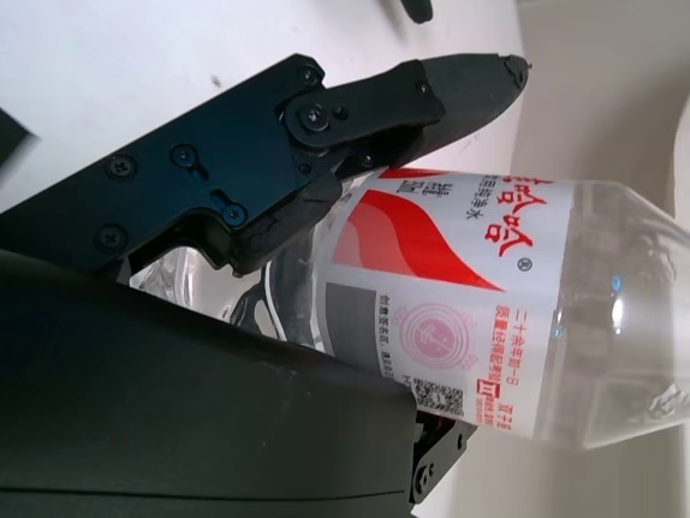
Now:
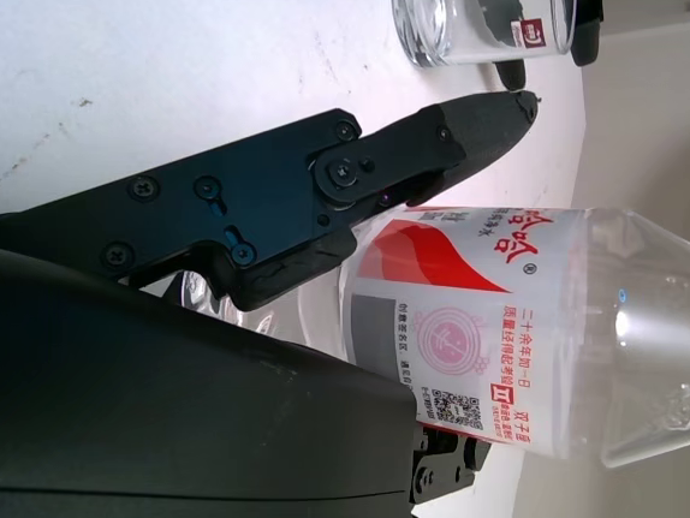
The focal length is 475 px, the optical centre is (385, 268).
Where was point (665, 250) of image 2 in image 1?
moved
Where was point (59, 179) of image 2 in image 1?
out of view
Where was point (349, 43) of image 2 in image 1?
out of view
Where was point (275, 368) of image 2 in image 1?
on the gripper
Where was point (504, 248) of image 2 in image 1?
moved
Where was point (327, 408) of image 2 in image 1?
on the gripper
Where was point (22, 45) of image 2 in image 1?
out of view
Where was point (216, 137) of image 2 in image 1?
out of view
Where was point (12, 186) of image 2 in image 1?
out of view
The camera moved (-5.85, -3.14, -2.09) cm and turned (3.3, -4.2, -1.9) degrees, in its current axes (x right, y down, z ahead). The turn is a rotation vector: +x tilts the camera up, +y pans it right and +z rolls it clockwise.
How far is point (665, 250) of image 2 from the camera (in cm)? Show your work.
In image 1: it moved, so can't triangulate
Estimated depth ≈ 10.5 cm
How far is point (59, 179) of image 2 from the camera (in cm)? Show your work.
In image 1: out of view, so can't triangulate
Estimated depth ≈ 11.9 cm
